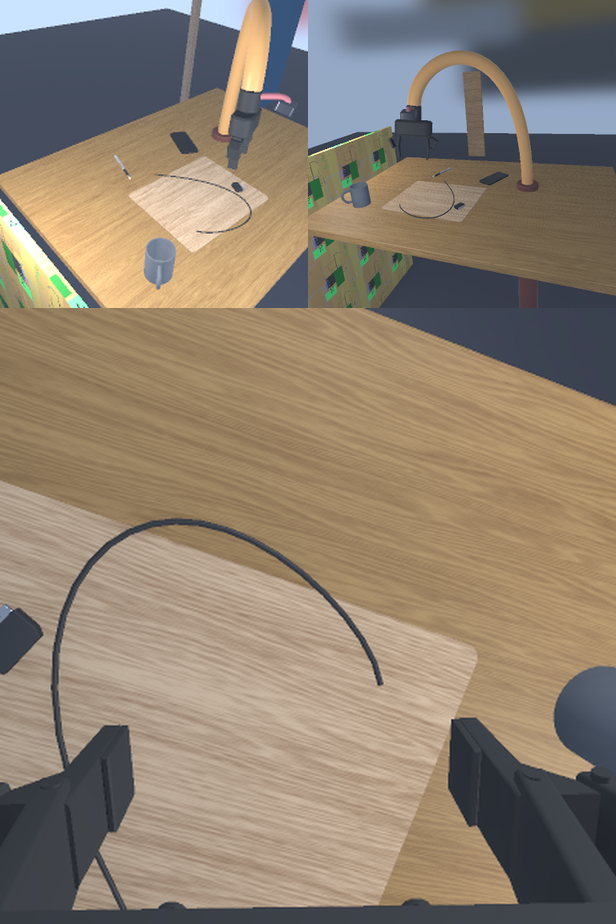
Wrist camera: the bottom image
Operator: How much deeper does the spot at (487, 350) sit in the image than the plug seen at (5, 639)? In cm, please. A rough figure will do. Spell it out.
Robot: Eighty-seven centimetres.
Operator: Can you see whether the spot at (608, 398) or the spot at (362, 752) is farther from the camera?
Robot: The spot at (608, 398).
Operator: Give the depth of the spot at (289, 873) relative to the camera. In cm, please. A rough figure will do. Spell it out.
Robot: Forty centimetres.
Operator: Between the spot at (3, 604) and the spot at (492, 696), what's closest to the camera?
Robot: The spot at (3, 604).
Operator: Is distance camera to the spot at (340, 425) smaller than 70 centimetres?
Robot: Yep.
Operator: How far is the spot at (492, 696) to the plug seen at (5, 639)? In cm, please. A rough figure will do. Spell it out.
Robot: Thirty-three centimetres.
